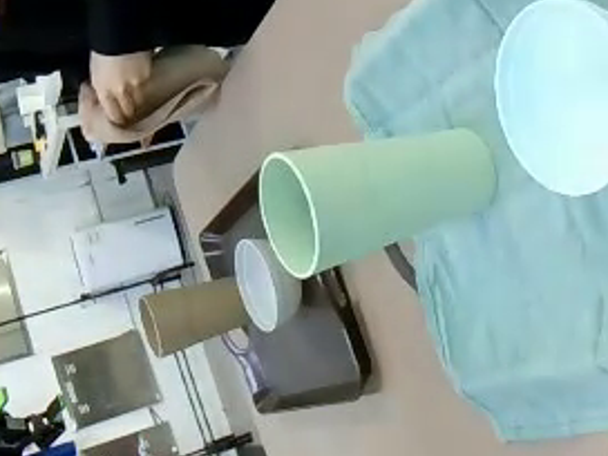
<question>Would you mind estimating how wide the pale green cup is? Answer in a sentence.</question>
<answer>I'd say 72 mm.</answer>
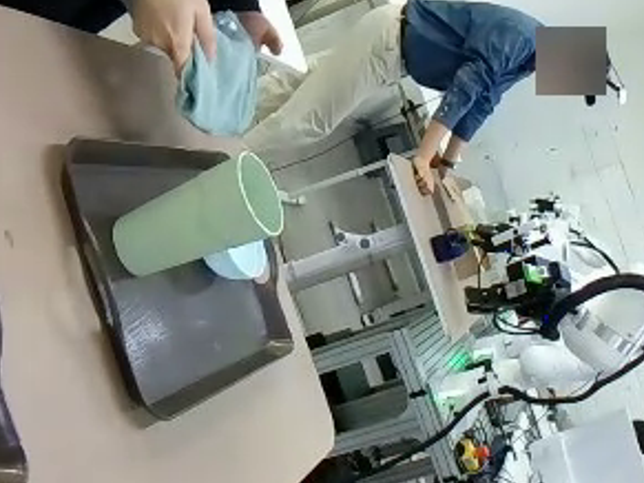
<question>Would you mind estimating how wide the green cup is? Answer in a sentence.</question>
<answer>I'd say 70 mm.</answer>
